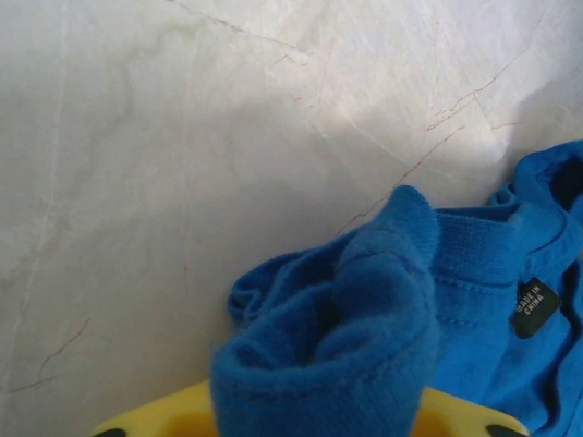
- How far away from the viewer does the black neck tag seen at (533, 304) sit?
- 4.7 inches.
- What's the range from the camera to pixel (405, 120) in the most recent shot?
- 4.6 inches.
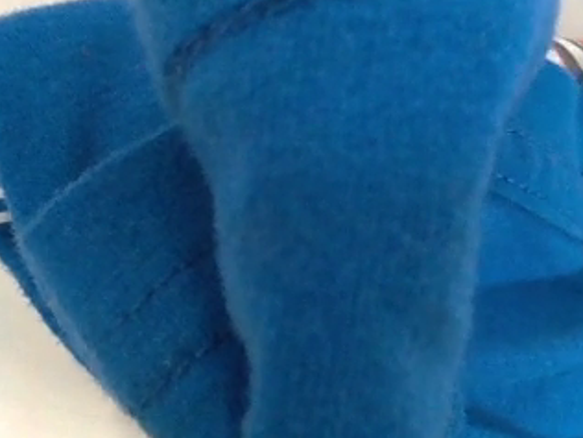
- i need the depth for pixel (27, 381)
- 7.5 inches.
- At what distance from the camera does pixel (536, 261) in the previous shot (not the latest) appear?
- 4.7 inches.
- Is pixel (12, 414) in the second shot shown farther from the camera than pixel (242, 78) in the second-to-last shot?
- Yes.
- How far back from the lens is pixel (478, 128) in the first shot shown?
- 5.6 inches.
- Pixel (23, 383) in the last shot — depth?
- 7.5 inches.
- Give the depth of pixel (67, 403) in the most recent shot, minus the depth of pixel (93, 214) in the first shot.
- 4.8 inches.
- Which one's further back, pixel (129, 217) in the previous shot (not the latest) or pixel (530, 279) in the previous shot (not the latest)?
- Pixel (530, 279) in the previous shot (not the latest).
